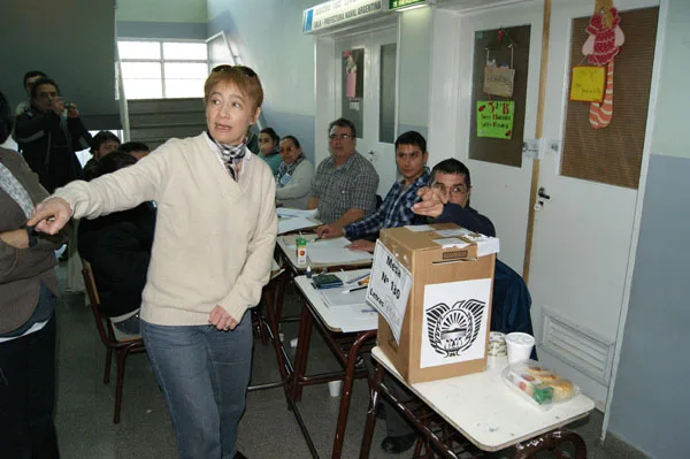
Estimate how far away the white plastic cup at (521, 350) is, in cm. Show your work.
Edge pixels: (519, 332), (519, 363)
Real size ≈ 8.8 cm
Size in pixels = 363 - 332 = 31 px
Focal length ≈ 520 px
Depth = focal length · real size / size in pixels = 520 · 8.8 / 31 = 147.6 cm
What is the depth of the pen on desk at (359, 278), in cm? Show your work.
Edge pixels: (346, 282), (369, 275)
Real size ≈ 11.0 cm
Size in pixels = √((369 - 346)² + (282 - 275)²) = 24 px
Depth = focal length · real size / size in pixels = 520 · 11.0 / 24 = 238.3 cm
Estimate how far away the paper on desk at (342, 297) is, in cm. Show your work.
Edge pixels: (321, 299), (366, 294)
Real size ≈ 18.3 cm
Size in pixels = √((366 - 321)² + (299 - 294)²) = 45 px
Depth = focal length · real size / size in pixels = 520 · 18.3 / 45 = 211.5 cm
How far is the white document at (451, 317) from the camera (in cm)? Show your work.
Edge pixels: (454, 281), (454, 364)
Real size ≈ 22.0 cm
Size in pixels = 364 - 281 = 83 px
Depth = focal length · real size / size in pixels = 520 · 22.0 / 83 = 137.8 cm
